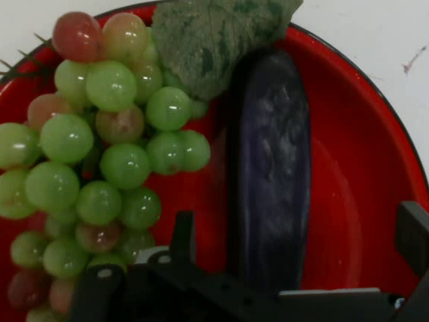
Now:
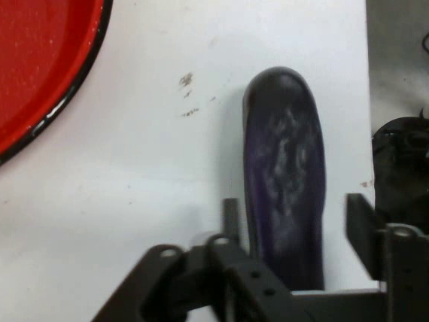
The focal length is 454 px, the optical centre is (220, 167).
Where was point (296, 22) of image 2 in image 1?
out of view
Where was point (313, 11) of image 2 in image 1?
out of view
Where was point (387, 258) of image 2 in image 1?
on the gripper
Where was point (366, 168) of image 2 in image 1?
out of view
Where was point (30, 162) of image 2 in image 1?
out of view
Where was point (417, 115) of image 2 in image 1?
out of view
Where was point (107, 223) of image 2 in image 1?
out of view
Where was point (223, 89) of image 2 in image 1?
out of view
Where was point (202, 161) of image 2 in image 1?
out of view
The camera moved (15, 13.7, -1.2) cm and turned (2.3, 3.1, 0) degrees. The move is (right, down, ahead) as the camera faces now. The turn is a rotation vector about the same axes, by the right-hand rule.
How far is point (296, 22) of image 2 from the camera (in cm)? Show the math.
Match in image 1: out of view, so can't triangulate
Depth: about 28.0 cm
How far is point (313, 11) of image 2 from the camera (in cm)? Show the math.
Match in image 1: out of view, so can't triangulate
Depth: about 28.3 cm
